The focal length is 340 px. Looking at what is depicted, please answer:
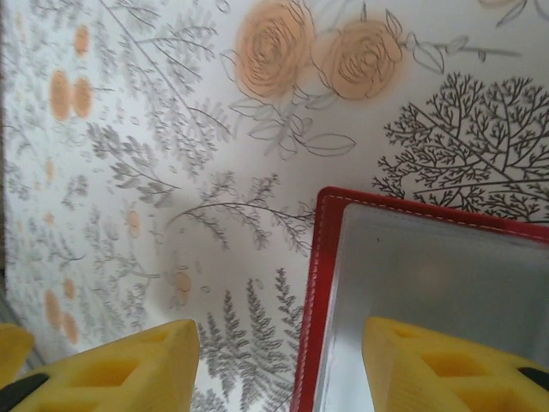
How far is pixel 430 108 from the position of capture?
4.05 inches

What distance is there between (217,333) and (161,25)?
0.547 ft

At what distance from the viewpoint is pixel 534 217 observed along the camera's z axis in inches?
3.53

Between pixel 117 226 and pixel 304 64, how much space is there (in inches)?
6.75

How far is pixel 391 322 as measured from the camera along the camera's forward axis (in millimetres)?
84

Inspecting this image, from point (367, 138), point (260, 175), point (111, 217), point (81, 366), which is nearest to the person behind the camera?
point (81, 366)

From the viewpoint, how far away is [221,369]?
176mm

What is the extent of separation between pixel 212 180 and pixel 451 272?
112mm

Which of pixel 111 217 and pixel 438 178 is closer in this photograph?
pixel 438 178

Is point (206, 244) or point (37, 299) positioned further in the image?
point (37, 299)

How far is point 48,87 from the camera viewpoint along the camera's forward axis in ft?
0.912

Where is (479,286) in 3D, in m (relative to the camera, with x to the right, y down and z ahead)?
(0.057, 0.023, 0.094)

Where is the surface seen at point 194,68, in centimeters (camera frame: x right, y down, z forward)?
(-4.1, -6.8, 16.6)

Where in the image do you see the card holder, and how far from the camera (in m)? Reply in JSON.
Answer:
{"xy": [319, 283], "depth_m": 0.125}

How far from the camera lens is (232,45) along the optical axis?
149mm

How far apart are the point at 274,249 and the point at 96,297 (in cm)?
19.0

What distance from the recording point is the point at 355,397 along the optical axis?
0.124 meters

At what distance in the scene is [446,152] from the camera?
101 millimetres
